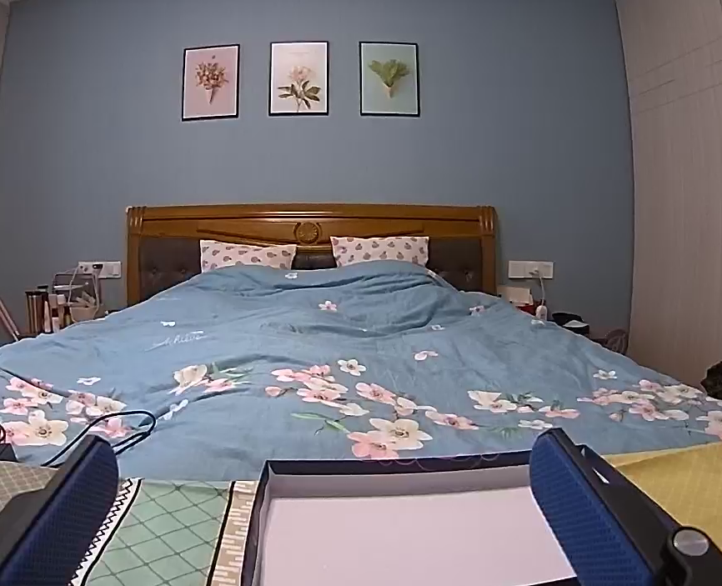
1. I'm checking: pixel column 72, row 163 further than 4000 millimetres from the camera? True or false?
false
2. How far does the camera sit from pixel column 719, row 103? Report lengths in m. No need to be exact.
Maybe 1.75 metres.
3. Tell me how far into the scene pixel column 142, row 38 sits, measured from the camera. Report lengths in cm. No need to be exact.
Approximately 233 centimetres.
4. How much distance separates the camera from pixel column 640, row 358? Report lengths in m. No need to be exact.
I'd say 2.49 metres.
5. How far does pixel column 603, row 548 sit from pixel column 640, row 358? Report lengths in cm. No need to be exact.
roughly 285 centimetres
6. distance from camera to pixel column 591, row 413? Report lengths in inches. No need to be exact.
34 inches.
